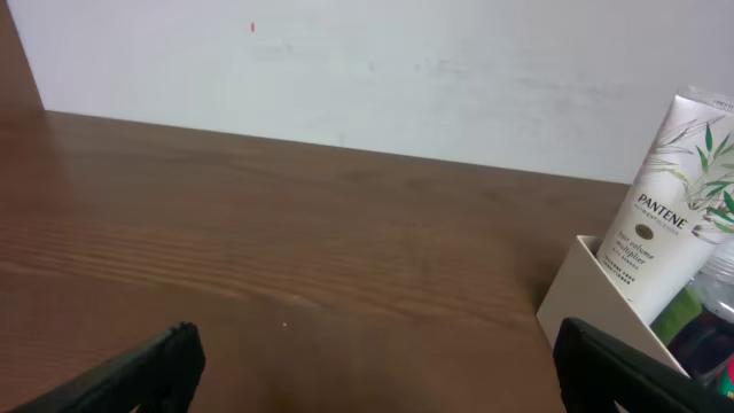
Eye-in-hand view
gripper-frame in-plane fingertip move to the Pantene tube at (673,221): Right 18.2 centimetres; down 3.2 centimetres.
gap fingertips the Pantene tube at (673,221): 22.2 centimetres.
